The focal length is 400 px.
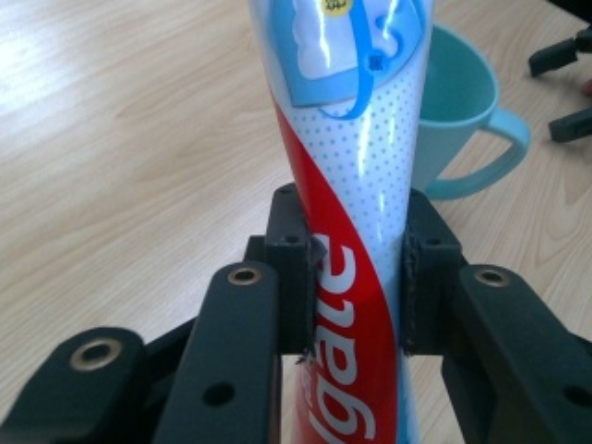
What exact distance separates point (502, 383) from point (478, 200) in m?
0.262

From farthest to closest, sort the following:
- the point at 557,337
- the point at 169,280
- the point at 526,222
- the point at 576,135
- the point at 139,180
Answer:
the point at 576,135 > the point at 526,222 > the point at 139,180 > the point at 169,280 > the point at 557,337

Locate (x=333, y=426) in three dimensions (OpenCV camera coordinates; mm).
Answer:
(9, 49, 95)

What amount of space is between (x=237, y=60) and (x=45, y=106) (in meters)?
0.144

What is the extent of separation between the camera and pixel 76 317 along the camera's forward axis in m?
0.216

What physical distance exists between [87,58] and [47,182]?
116mm

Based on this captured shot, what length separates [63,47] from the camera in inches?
12.45

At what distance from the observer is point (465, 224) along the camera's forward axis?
0.279 meters

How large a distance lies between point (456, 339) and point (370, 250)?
2.4 centimetres

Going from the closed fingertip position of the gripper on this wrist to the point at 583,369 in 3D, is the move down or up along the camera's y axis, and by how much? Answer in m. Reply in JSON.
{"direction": "down", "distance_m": 0.018}

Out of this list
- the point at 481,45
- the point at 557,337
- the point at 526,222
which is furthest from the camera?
the point at 481,45

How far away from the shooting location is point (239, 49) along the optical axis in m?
0.343

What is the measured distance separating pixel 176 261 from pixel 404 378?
17.4 centimetres

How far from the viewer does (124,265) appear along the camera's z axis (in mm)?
234

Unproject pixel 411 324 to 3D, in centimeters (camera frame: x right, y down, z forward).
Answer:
(2.5, 2.2, 8.4)

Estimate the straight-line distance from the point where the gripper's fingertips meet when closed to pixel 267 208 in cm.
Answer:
15.9

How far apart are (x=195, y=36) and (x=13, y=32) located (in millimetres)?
133

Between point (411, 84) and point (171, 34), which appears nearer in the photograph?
point (411, 84)

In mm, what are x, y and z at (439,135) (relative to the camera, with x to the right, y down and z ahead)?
(70, -42, 190)

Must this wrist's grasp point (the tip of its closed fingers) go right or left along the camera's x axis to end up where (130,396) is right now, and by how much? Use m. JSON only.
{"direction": "left", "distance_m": 0.040}

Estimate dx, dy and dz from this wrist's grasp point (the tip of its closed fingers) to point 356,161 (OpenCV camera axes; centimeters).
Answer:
(-0.5, -1.4, -3.0)

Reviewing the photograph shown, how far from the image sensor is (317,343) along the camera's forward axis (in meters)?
0.092

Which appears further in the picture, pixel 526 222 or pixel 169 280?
pixel 526 222

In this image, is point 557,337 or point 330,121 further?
point 330,121

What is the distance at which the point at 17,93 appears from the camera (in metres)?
0.287

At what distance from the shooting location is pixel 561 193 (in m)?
0.307

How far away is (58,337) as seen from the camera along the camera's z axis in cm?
21.0
